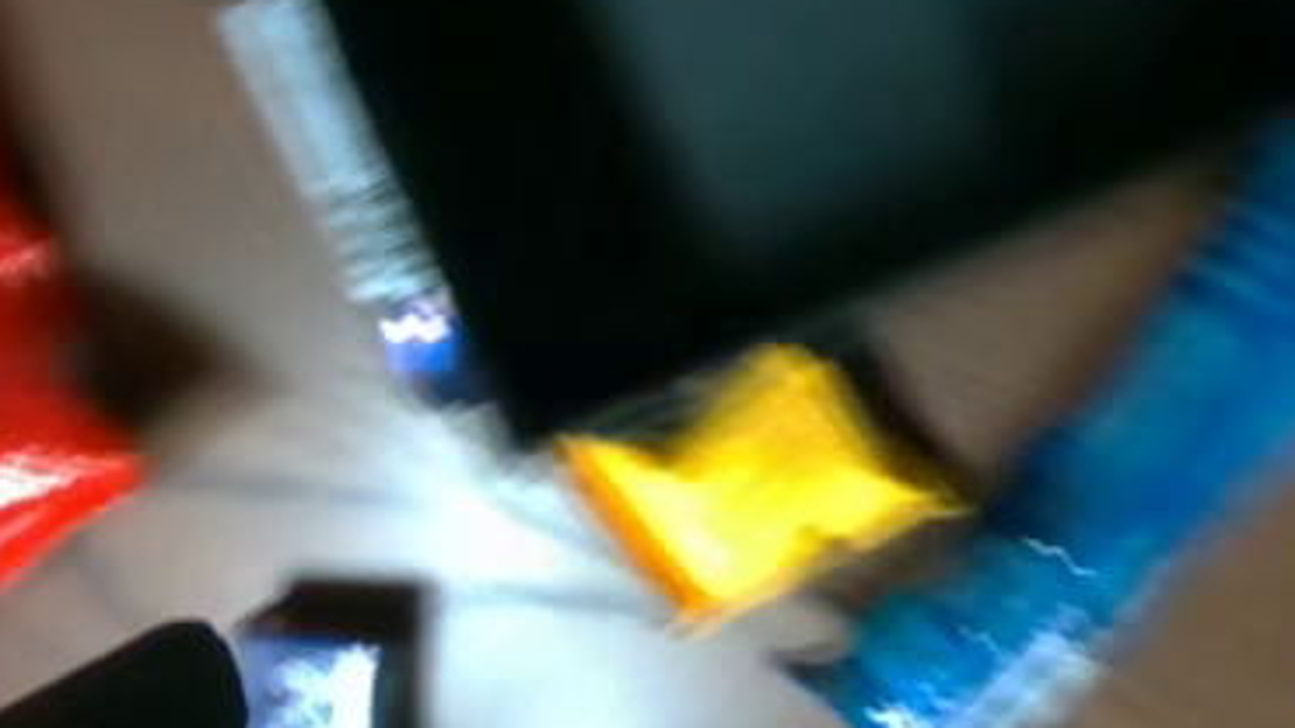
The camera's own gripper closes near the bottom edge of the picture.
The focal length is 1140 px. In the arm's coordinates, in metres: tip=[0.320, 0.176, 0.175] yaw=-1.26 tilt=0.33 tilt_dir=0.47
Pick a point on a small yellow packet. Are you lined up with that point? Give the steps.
Small yellow packet: at (771, 495)
Spot straight below the gripper: (808, 377)
Gap right in the picture ≈ -0.008 m
Gap up in the picture ≈ -0.027 m
Picture right, in the arm's axes = (cos(yaw), sin(yaw)) = (cos(-1.26), sin(-1.26)) = (0.306, -0.952)
Picture up, in the arm's axes = (-sin(yaw), cos(yaw)) = (0.952, 0.306)
Move = gap right × picture right + gap up × picture up = -0.008 × (0.306, -0.952) + (-0.027) × (0.952, 0.306) = (-0.028, -0.001) m
Goal = tip + move = (0.320, 0.176) + (-0.028, -0.001) = (0.292, 0.175) m
Distance to move = √((-0.028)² + (-0.001)²) = 0.028 m
Lined up (within 0.02 m)? 0.028 ≥ 0.02, so no
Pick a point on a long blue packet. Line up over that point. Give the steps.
Long blue packet: at (1272, 348)
Spot straight below the gripper: (808, 377)
Gap right in the picture ≈ 0.097 m
Gap up in the picture ≈ 0.010 m
Picture right, in the arm's axes = (cos(yaw), sin(yaw)) = (cos(-1.26), sin(-1.26)) = (0.306, -0.952)
Picture up, in the arm's axes = (-sin(yaw), cos(yaw)) = (0.952, 0.306)
Move = gap right × picture right + gap up × picture up = 0.097 × (0.306, -0.952) + 0.010 × (0.952, 0.306) = (0.039, -0.089) m
Goal = tip + move = (0.320, 0.176) + (0.039, -0.089) = (0.359, 0.087) m
Distance to move = √(0.039² + (-0.089)²) = 0.097 m
Already lined up (within 0.02 m)? 0.097 ≥ 0.02, so no
